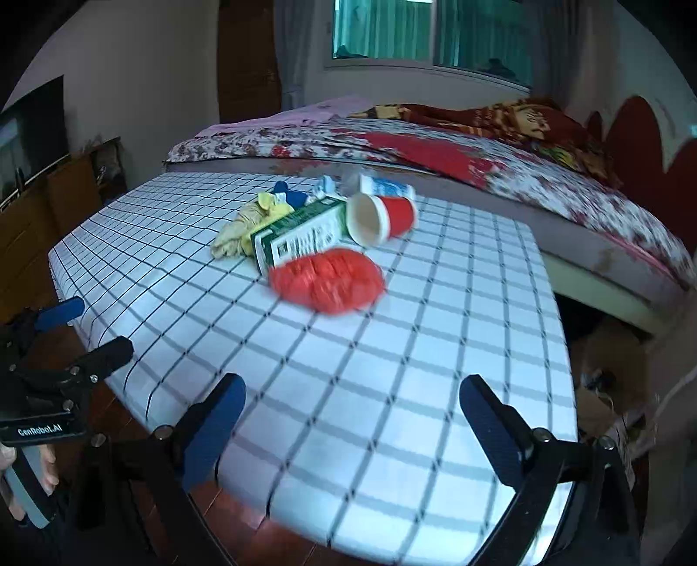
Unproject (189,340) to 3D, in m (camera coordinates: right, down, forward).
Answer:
(-0.157, 0.039, 0.224)

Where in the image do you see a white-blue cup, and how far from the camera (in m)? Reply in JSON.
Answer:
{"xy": [386, 187], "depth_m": 0.370}

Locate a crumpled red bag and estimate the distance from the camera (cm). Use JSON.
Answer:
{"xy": [329, 279], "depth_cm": 22.8}

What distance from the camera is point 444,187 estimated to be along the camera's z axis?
513 mm

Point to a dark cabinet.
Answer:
[44,209]

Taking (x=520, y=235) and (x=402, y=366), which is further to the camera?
(x=520, y=235)

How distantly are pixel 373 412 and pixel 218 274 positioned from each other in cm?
24.4

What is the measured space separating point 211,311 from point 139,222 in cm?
41.4

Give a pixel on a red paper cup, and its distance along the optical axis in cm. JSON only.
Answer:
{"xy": [381, 218], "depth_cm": 30.3}

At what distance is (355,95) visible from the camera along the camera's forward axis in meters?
1.463

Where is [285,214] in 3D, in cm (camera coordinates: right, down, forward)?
(-7.7, -10.0, 29.9)

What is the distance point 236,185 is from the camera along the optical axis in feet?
1.816

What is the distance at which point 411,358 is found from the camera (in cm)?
21.3

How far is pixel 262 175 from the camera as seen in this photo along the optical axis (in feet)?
1.969

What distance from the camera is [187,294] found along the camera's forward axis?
0.273 m

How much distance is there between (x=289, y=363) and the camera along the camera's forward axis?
21.0cm

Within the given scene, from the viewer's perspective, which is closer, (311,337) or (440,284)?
(311,337)

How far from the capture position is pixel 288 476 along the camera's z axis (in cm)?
14.2

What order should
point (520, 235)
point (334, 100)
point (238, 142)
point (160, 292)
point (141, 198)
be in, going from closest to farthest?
1. point (160, 292)
2. point (520, 235)
3. point (141, 198)
4. point (238, 142)
5. point (334, 100)

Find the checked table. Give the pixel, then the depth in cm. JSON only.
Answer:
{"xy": [436, 348], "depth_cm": 22.0}

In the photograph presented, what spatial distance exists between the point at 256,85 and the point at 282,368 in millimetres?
2585

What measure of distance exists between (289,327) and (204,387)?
0.313 ft
